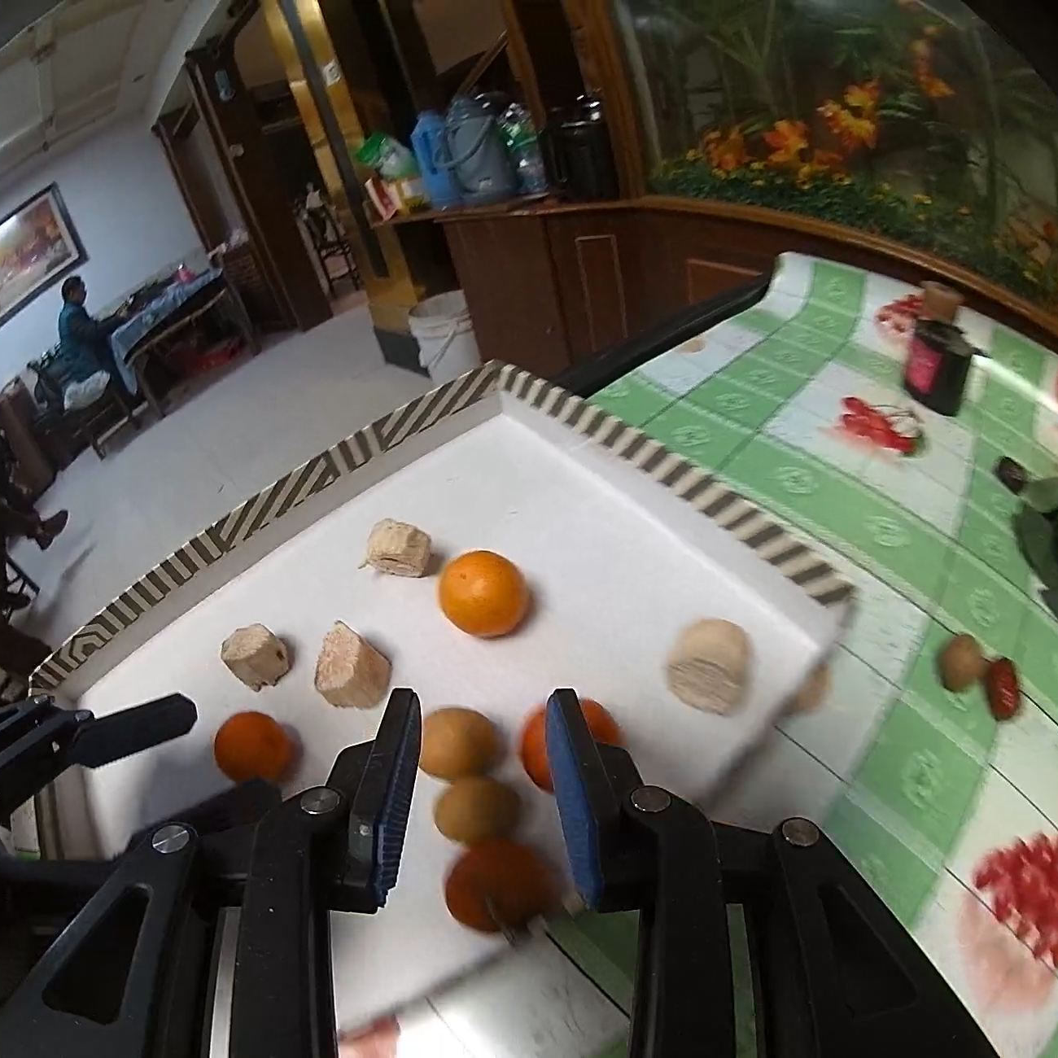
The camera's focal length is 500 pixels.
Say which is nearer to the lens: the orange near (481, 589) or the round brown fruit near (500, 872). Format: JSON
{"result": "round brown fruit"}
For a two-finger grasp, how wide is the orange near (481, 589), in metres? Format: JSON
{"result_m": 0.035}
